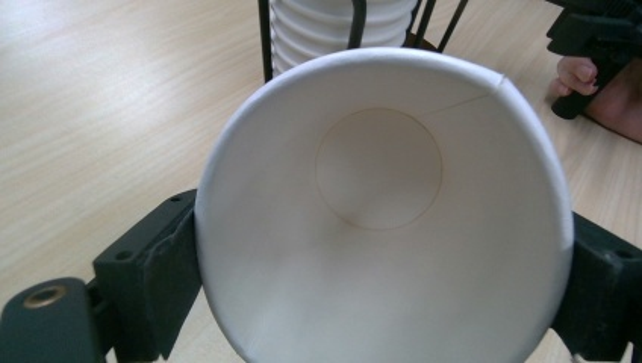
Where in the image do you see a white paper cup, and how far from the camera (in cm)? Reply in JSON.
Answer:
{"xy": [379, 220], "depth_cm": 11.1}

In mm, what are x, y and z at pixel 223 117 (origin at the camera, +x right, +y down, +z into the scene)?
(-78, -51, 260)

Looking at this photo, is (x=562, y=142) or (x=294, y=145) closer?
(x=294, y=145)

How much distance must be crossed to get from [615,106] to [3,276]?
47.4cm

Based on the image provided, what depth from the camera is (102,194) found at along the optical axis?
0.677ft

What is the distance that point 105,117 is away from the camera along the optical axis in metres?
0.245

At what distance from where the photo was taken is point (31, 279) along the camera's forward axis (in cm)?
17.2

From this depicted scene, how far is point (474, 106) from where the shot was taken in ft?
0.228

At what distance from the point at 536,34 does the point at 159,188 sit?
1.548ft

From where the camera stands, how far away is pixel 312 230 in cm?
10.5

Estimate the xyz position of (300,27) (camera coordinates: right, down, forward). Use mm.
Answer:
(-12, -85, 182)

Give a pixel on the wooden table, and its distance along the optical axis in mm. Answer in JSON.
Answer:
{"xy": [114, 114], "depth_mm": 248}

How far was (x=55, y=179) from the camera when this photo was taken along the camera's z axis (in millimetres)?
208

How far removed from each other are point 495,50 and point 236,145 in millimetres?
400

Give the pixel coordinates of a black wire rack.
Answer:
[265,37]

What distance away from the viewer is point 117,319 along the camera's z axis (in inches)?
2.49

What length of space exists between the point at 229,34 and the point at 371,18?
213 millimetres

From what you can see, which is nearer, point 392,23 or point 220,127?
point 392,23

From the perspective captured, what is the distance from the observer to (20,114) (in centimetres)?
23.6

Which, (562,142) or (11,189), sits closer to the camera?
(11,189)
